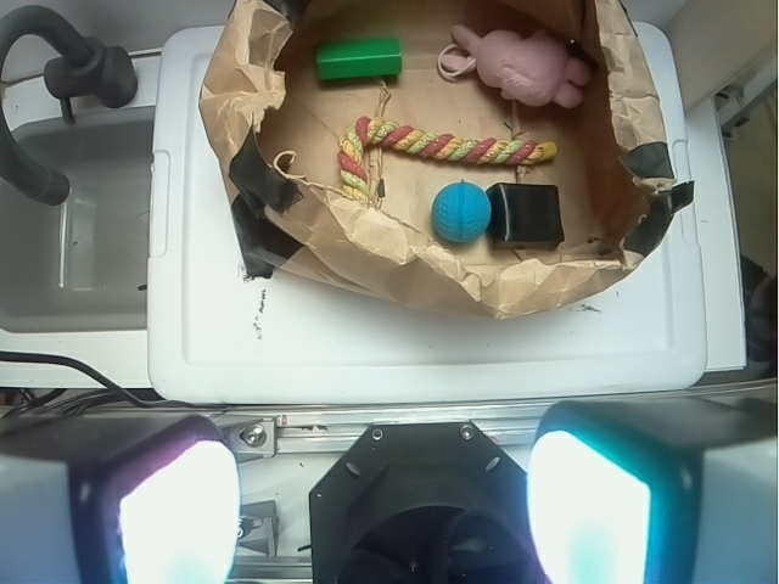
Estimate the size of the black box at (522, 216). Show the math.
Physical size ≈ 4.8 cm
Edges: (491, 216), (560, 216)
Size in the image = 560 - 491 = 69 px
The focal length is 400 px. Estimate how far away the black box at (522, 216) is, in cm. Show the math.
Depth = focal length × physical size / size in the image = 400 × 4.8 / 69 = 27.8 cm
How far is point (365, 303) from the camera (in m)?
0.286
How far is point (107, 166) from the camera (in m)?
0.305
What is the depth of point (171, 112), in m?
0.296
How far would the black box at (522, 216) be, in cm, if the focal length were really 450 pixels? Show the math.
Depth = focal length × physical size / size in the image = 450 × 4.8 / 69 = 31.3 cm
